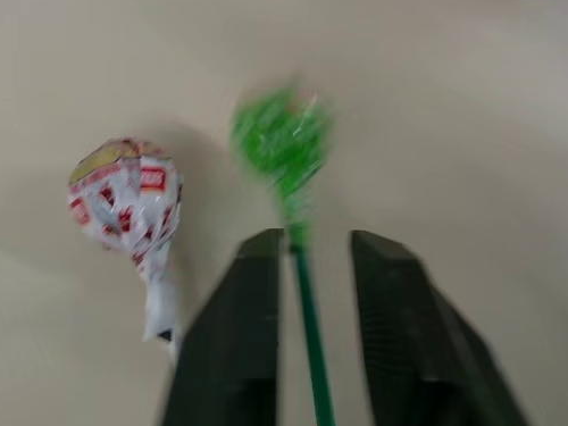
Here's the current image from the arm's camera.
Query: Along the optical axis, what's the offset from the point at (426, 284) to the point at (272, 153)?
Result: 39 millimetres
Query: what depth is the point at (114, 182) at
Result: 113 millimetres
Query: please estimate depth for the point at (114, 145)
Result: 118 millimetres
